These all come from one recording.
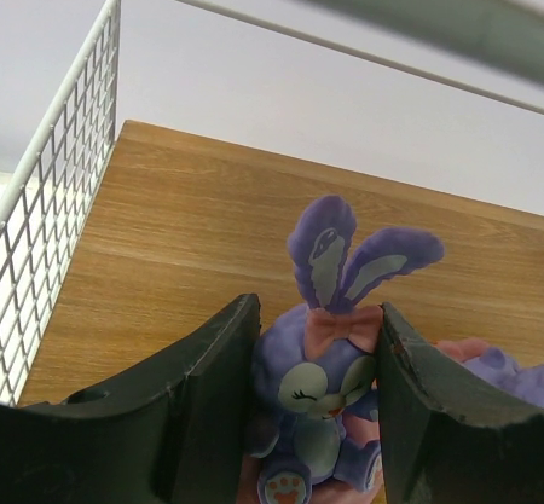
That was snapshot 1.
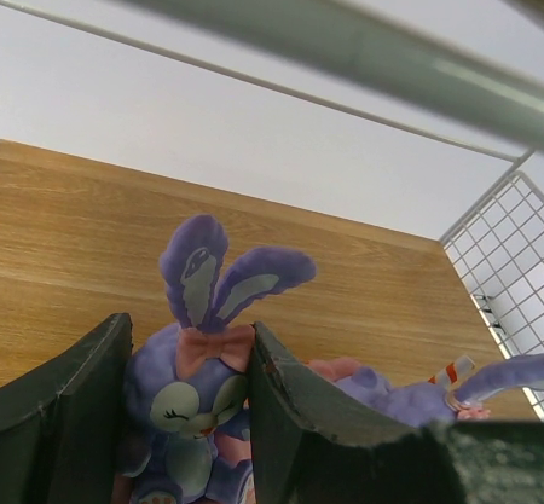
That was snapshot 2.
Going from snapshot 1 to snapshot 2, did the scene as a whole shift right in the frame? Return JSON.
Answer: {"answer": "no"}
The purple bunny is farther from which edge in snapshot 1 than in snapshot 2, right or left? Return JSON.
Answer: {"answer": "left"}
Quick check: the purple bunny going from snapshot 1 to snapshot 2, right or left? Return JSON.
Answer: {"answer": "left"}
